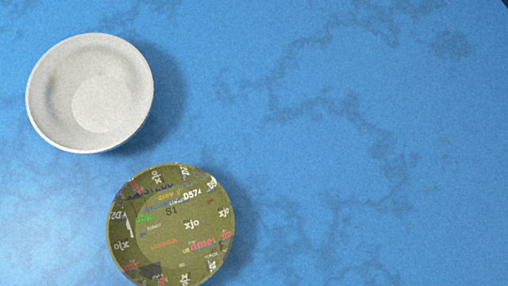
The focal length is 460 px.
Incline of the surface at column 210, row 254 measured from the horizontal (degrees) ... 46
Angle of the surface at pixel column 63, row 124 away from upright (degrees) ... 51
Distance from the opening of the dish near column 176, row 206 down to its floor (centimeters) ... 2.3
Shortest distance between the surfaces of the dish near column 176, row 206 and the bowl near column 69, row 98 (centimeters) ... 2.8
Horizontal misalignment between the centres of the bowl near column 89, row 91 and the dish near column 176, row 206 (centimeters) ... 13.6
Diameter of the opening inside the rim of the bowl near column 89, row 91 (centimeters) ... 10.6
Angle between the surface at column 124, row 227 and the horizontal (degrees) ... 49
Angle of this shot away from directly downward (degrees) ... 14
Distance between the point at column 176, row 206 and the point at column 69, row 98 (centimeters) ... 14.5
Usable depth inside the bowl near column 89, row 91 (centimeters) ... 3.4
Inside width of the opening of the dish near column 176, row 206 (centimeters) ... 10.3
